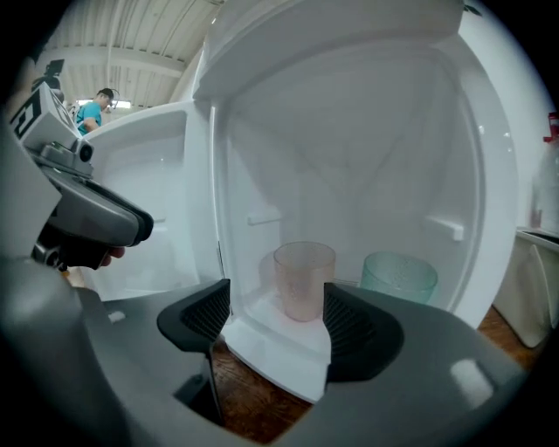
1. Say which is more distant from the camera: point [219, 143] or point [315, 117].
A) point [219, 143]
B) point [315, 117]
B)
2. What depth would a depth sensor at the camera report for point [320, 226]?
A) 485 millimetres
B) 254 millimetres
B)
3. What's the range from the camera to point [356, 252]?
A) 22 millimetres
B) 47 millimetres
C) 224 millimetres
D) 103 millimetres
C)
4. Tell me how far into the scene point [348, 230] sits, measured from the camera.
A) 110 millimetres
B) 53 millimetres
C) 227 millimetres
C)
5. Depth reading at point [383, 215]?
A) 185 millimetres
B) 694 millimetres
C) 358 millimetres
A)
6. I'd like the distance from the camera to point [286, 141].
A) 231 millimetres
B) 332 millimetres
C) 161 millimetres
A)
